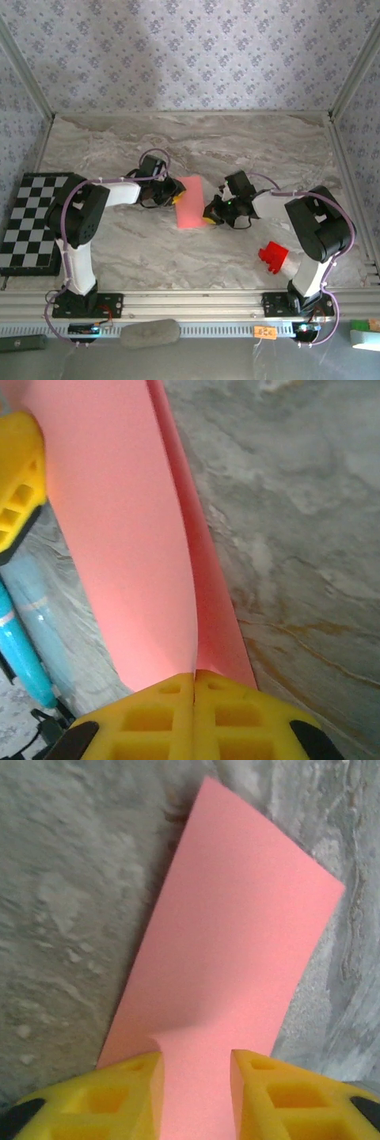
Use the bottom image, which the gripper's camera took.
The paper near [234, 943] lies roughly 3.9cm from the fingertips.
